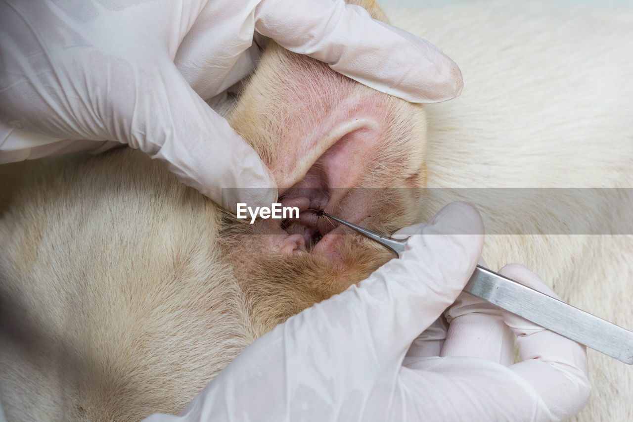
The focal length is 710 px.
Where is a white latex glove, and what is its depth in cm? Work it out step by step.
Location: (379, 339)
Opposite edges: (148, 418), (578, 345)
Apparent size = sqrt((578 - 148)^2 + (418 - 345)^2) = 436 px
Real size: about 14.5 cm
Distance from the camera = focal length * real size / apparent size = 710 * 14.5 / 436 = 23.6 cm
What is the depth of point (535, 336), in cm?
24.7
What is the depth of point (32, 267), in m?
0.262
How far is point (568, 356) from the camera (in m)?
0.242
